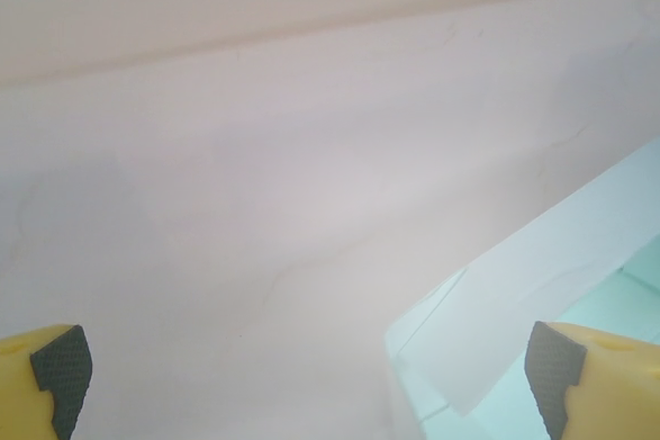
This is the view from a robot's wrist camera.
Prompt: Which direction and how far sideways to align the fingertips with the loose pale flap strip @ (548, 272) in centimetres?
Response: Maybe 9.8 centimetres right.

